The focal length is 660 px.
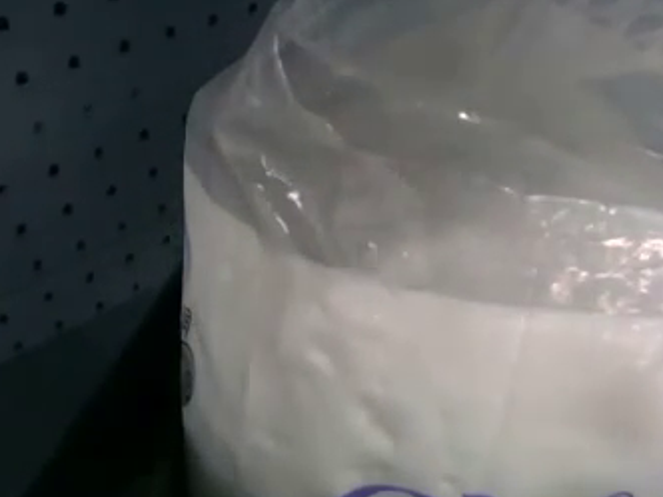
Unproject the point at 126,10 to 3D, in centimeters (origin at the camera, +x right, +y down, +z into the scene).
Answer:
(-9.6, -11.2, 31.8)

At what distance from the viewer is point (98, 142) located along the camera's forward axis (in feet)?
1.134

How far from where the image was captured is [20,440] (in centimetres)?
34.5

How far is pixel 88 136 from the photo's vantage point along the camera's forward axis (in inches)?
13.38

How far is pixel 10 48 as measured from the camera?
0.965 feet

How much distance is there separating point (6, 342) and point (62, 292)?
0.041m

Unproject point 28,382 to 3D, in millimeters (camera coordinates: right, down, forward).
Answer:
(-171, 76, 372)

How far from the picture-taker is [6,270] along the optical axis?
1.150 ft

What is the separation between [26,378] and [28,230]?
0.089 m

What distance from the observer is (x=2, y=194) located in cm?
32.7

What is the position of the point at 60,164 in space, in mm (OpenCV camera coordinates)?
(-136, -42, 338)

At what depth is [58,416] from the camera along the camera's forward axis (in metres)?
0.357

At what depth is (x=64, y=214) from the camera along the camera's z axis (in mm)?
357

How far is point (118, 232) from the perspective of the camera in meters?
0.384

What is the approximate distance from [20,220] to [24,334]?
0.076 m

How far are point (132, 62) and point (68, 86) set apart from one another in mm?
33
